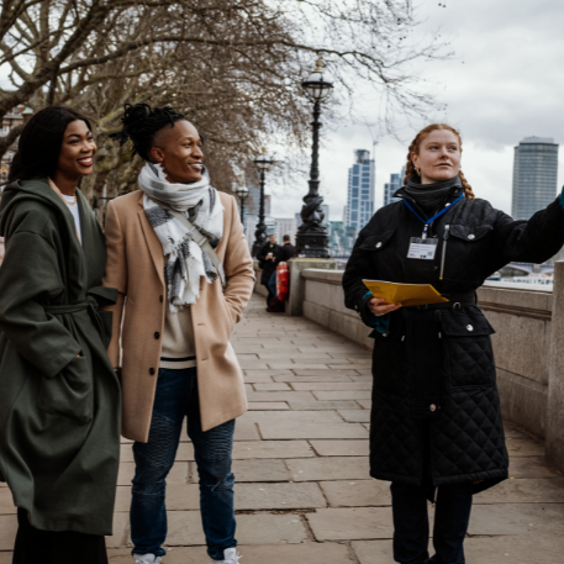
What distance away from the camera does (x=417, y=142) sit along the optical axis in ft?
10.5

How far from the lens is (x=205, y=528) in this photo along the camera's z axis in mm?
3259

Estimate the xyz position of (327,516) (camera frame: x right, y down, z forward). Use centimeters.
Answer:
(23, 117, 419)

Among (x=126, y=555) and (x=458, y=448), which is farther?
(x=126, y=555)

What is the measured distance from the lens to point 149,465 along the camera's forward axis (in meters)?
3.07

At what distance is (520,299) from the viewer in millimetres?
6102

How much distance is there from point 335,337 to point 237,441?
736 cm

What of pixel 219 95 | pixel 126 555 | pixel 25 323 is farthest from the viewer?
pixel 219 95

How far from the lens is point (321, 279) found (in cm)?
1565

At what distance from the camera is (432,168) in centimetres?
309

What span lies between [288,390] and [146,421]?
16.7ft

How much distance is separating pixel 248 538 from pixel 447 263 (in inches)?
66.2

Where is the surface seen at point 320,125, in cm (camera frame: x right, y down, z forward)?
(80, -328, 1781)

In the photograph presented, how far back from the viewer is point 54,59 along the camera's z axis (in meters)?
17.3

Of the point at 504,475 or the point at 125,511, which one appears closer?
the point at 504,475

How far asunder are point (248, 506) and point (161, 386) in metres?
1.56

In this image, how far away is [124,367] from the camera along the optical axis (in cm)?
303

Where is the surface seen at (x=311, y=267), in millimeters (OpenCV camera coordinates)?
(632, -314, 18031)

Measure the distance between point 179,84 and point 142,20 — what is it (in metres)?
5.41

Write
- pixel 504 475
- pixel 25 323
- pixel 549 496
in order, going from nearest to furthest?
pixel 25 323 → pixel 504 475 → pixel 549 496

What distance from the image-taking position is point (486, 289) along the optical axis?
22.2ft

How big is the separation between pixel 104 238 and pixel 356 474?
101 inches

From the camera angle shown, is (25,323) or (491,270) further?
(491,270)
